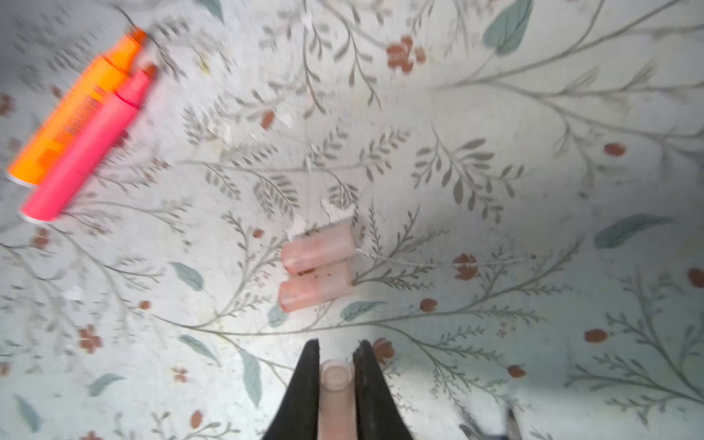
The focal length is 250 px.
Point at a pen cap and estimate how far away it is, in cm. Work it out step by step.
Position in the image: (328, 246)
Edge pixels: (282, 262), (352, 237)
Apparent size = sqrt((352 - 282)^2 + (262 - 237)^2) = 74 px
Physical size ≈ 3.7 cm
Depth = focal length * physical size / apparent size = 250 * 3.7 / 74 = 12.5 cm
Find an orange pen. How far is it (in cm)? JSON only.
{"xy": [106, 72], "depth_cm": 14.7}
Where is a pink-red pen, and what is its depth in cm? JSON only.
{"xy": [116, 115], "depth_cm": 14.7}
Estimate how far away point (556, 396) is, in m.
0.11
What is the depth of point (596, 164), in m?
0.11
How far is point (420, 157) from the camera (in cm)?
12.5
